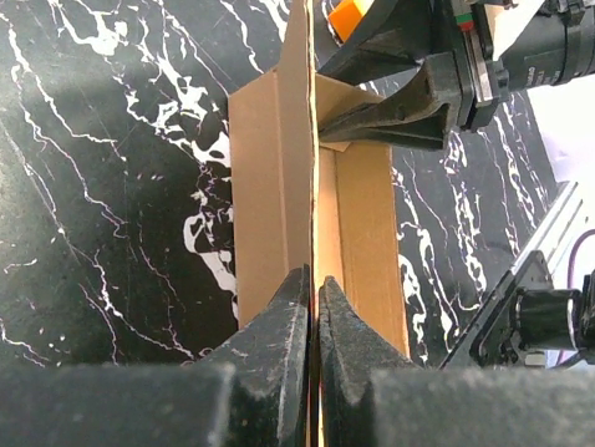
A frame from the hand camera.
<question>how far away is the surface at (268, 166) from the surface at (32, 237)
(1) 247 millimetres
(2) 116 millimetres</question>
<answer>(2) 116 millimetres</answer>
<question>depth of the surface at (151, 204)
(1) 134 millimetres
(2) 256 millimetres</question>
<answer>(2) 256 millimetres</answer>
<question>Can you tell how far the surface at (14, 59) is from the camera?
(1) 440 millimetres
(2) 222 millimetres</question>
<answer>(2) 222 millimetres</answer>
